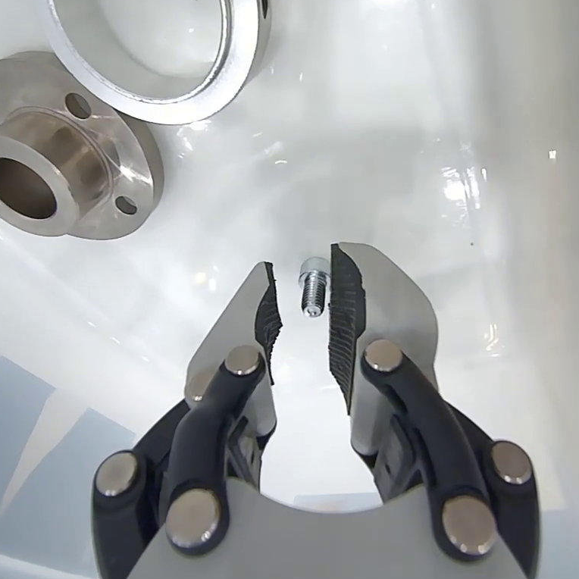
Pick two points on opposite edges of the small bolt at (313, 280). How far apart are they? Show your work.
True size ~ 2.3 cm
Edges: (308, 316), (317, 257)
Apparent size = sqrt((317 - 308)**2 + (316 - 257)**2) = 60 px
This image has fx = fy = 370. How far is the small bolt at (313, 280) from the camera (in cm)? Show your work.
Depth = focal length * true size / apparent size = 370 * 2.3 / 60 = 14.2 cm
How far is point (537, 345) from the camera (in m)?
0.152
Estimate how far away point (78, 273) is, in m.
0.153
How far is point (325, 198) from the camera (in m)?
0.119
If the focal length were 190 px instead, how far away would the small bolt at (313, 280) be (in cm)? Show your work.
Depth = focal length * true size / apparent size = 190 * 2.3 / 60 = 7.3 cm
